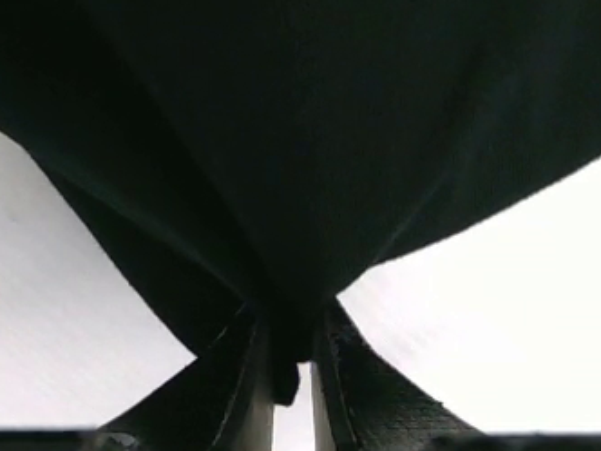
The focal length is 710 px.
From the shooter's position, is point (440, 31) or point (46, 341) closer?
point (440, 31)

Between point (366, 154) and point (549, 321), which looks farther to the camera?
point (549, 321)

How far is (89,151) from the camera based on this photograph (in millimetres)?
134

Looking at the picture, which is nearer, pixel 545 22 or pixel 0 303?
pixel 545 22

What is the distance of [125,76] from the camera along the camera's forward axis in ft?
0.43

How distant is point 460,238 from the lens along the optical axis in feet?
0.50

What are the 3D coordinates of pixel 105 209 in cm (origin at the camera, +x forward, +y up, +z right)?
(14.6, 0.3, -4.0)

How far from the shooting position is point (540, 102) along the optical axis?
140 mm

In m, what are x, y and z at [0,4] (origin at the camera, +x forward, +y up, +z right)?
(0.125, 0.040, -0.054)

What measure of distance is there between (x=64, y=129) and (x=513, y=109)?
3.44 inches

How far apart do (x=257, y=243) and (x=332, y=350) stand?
1.62 inches

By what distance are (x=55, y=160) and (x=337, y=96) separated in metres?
0.06

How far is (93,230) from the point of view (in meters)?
0.15

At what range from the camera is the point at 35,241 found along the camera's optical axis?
0.15m

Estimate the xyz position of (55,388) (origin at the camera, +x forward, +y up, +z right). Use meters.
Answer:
(0.172, -0.041, -0.061)

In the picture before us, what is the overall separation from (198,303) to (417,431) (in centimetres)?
8.8

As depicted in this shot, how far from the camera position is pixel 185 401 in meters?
0.09

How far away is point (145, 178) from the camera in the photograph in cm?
13.7

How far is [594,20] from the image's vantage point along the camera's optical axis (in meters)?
0.14

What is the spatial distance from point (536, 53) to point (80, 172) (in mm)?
92
